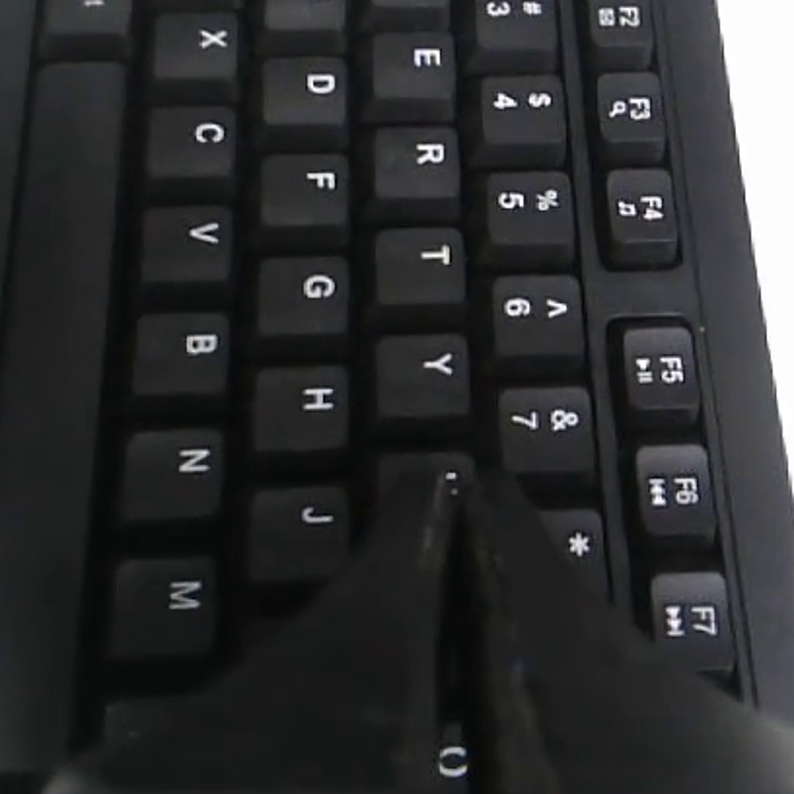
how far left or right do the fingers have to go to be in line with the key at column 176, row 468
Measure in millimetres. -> 42 millimeters to the left
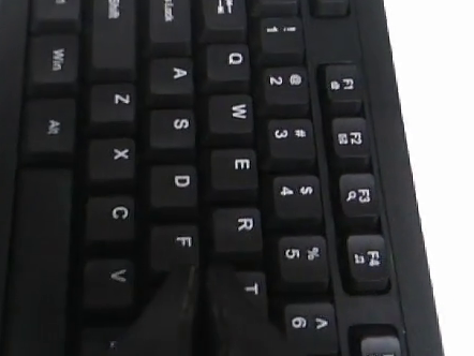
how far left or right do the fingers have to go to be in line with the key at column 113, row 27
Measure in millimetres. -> 28 millimeters to the left
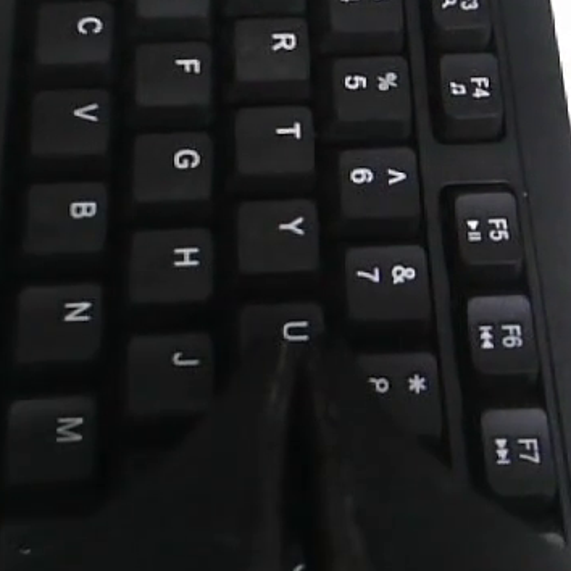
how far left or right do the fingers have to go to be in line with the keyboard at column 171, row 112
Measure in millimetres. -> 23 millimeters to the left
